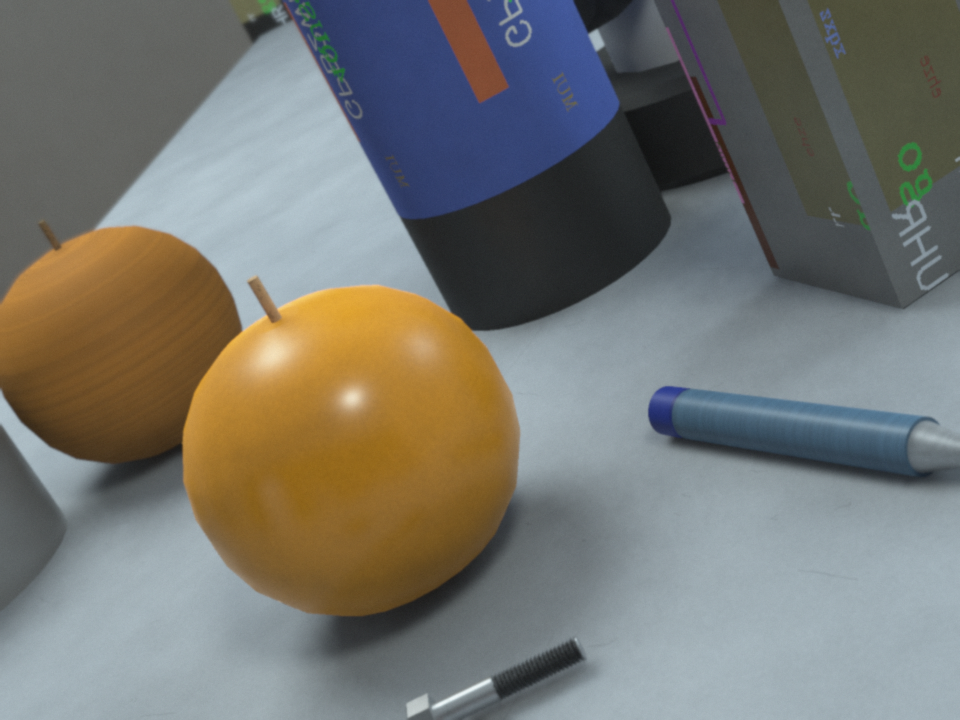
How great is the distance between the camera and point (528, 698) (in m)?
0.254

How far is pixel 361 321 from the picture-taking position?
0.281 metres

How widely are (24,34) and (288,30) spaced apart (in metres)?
2.738

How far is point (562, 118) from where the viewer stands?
0.396 metres

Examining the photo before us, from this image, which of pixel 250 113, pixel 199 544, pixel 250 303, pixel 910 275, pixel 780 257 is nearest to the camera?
pixel 910 275

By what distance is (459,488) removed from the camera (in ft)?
0.907

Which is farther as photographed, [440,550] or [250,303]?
[250,303]

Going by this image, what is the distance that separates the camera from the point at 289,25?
1.465m

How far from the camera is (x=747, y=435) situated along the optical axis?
0.936ft

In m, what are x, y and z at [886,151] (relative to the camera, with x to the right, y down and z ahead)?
(0.088, -0.045, 0.304)

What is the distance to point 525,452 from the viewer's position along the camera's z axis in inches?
13.45

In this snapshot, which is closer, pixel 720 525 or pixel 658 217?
pixel 720 525

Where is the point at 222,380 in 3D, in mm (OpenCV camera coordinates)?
(-52, 4, 284)

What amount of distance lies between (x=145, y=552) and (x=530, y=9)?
18.7cm

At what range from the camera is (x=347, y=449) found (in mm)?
267

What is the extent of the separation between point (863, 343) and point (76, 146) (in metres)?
3.957

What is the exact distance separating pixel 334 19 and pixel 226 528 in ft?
0.543
